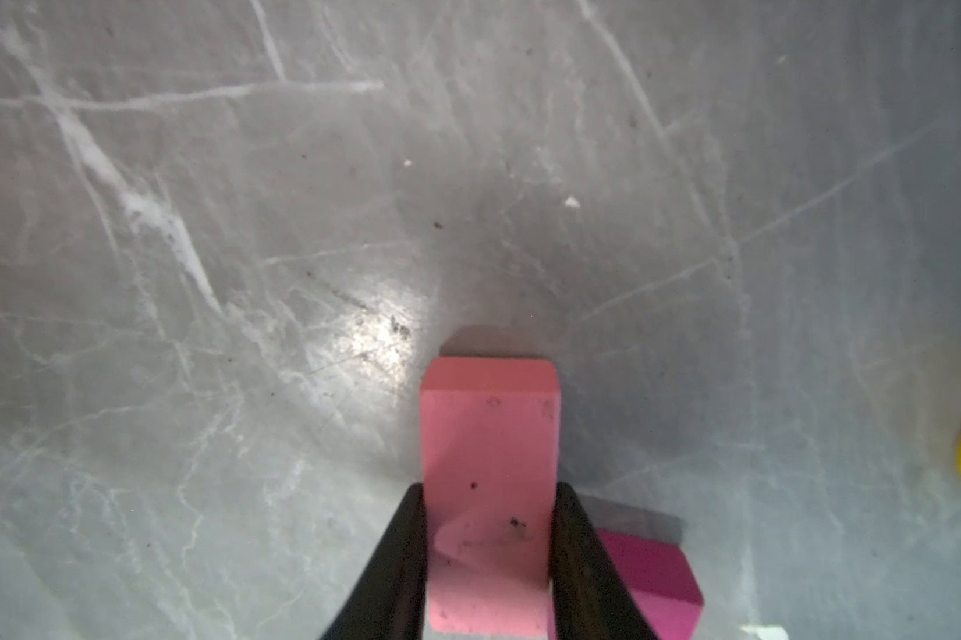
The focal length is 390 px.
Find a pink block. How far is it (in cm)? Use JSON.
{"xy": [489, 401], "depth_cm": 7.8}
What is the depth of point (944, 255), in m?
0.083
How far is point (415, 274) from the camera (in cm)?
9.0
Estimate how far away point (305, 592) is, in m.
0.115
